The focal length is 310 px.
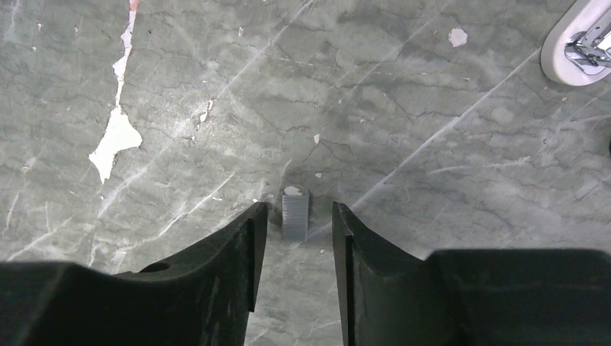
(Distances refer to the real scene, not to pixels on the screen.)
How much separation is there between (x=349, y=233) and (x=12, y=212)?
168mm

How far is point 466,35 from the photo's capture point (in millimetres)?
121

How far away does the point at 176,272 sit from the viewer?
0.223ft

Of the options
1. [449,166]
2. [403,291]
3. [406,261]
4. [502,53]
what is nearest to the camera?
[403,291]

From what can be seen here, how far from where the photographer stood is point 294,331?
189mm

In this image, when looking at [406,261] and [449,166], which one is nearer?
[406,261]

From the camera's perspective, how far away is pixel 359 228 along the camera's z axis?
106 mm

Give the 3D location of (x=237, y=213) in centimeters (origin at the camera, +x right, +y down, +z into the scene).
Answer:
(-3.6, 2.1, 15.4)

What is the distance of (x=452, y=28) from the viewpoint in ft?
0.39

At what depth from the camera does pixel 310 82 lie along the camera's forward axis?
128 mm

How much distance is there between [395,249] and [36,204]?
170 millimetres

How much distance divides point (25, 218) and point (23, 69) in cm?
7.5

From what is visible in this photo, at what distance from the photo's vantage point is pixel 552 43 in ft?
0.38

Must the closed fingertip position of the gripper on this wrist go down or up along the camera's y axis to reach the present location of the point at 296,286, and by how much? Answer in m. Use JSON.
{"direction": "down", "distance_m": 0.045}

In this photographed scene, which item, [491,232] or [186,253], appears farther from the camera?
[491,232]

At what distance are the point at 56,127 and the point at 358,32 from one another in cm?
13.5

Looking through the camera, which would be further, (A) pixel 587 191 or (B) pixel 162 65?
(A) pixel 587 191

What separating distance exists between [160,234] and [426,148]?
0.14 m

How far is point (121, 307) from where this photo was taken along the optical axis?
42mm

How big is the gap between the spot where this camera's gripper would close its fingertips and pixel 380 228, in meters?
0.04

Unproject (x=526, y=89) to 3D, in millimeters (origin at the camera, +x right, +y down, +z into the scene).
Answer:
(90, -34, 130)

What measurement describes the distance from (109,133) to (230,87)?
0.193 ft

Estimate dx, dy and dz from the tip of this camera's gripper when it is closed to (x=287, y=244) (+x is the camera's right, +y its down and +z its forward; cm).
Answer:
(-0.7, 1.9, 1.3)

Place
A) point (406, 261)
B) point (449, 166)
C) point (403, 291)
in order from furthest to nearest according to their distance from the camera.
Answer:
point (449, 166), point (406, 261), point (403, 291)

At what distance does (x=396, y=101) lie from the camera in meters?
0.13

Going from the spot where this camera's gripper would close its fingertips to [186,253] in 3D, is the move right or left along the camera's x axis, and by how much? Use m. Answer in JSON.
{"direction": "left", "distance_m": 0.028}

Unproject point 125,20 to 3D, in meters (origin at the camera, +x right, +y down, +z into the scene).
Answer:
(-0.071, -0.058, 0.118)
